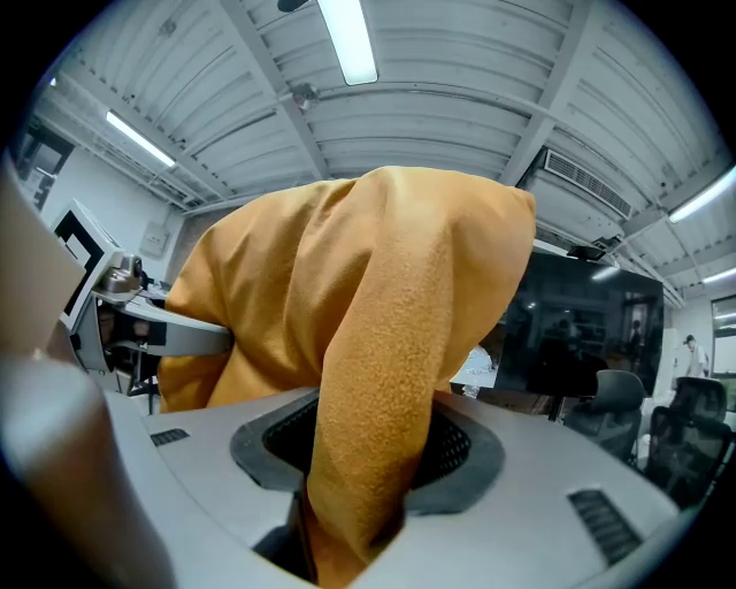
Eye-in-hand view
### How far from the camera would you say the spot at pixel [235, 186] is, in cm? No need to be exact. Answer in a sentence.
Along the camera's viewing axis, the spot at pixel [235, 186] is 214 cm out.

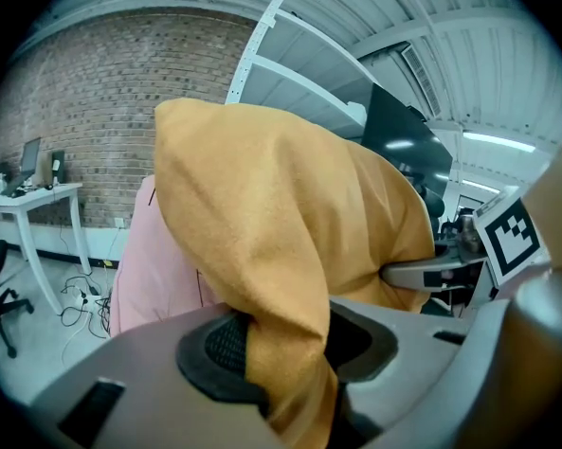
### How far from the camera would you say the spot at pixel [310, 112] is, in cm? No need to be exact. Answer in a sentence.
Along the camera's viewing axis, the spot at pixel [310, 112] is 80 cm out.

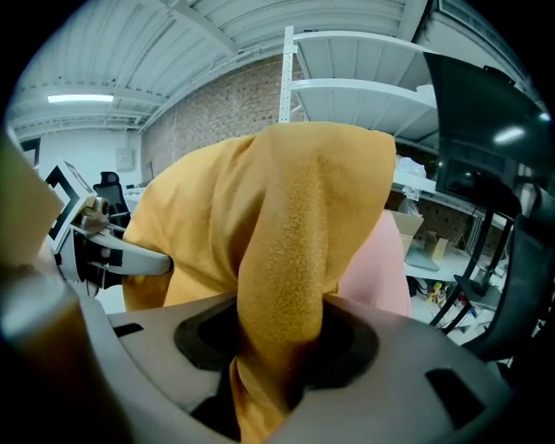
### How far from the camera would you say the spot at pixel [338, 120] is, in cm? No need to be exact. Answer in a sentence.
Along the camera's viewing axis, the spot at pixel [338, 120] is 77 cm out.

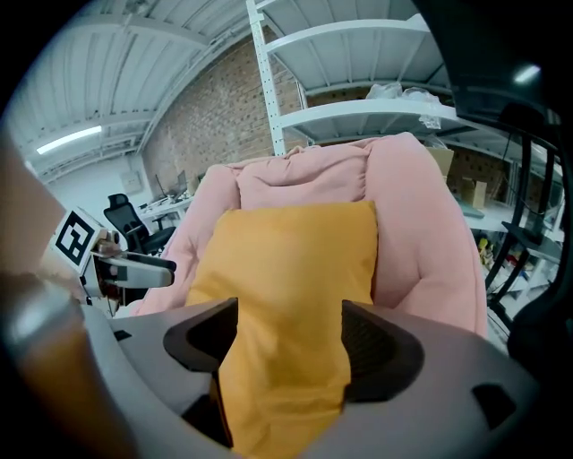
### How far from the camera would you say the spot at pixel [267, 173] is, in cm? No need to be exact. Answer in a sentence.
Along the camera's viewing axis, the spot at pixel [267, 173] is 34 cm out.

